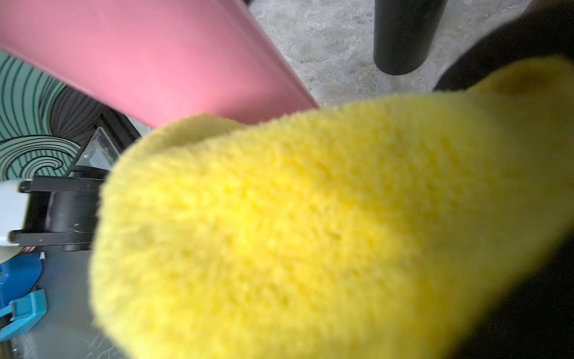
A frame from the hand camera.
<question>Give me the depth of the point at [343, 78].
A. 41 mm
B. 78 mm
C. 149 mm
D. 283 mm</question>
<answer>D</answer>
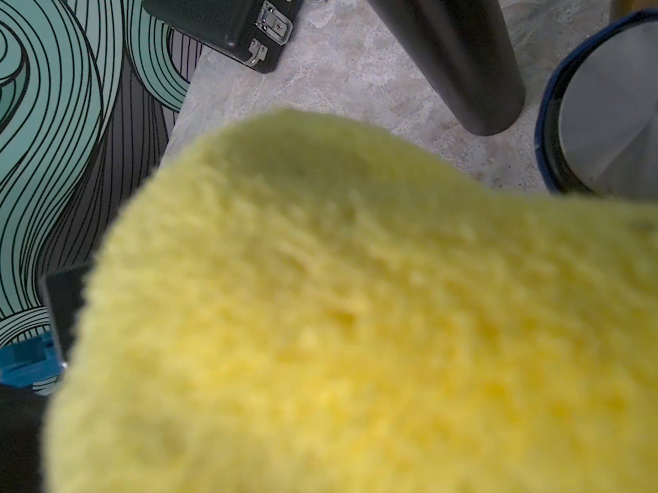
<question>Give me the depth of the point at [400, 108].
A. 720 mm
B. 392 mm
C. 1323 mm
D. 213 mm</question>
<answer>B</answer>
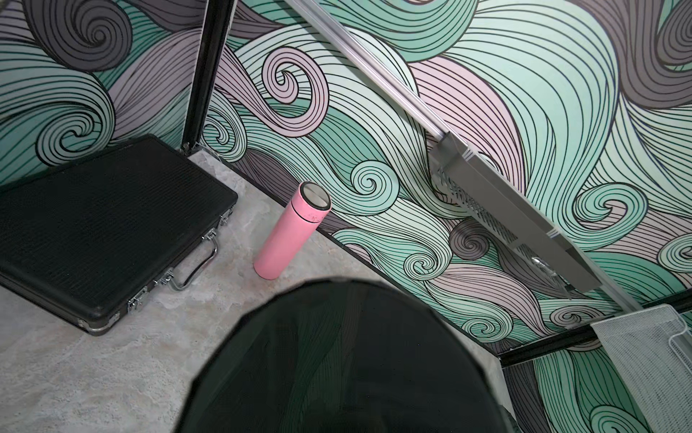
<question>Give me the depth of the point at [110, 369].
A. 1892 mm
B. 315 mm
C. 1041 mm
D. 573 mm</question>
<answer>B</answer>
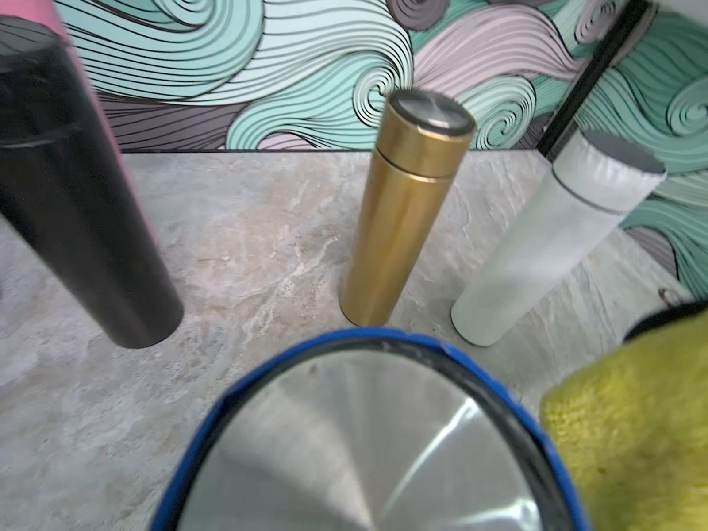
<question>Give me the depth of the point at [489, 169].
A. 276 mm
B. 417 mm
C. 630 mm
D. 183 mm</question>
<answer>C</answer>
